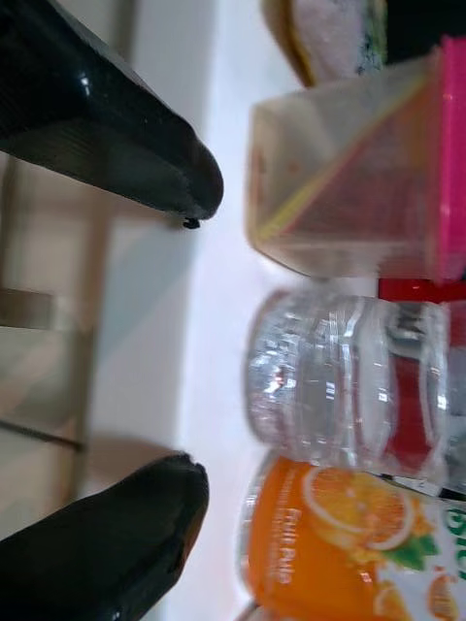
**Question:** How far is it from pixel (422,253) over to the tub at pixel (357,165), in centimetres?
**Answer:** 3.3 cm

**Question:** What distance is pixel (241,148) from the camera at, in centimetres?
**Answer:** 13.5 cm

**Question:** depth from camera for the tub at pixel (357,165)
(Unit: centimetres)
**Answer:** 12.1 cm

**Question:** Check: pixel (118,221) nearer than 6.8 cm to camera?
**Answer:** no

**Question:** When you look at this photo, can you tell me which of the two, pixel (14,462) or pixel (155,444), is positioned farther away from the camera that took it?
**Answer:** pixel (14,462)

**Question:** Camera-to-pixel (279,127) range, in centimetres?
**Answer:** 13.6 cm

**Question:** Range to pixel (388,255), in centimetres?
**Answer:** 12.8 cm

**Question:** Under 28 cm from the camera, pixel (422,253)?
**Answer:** yes

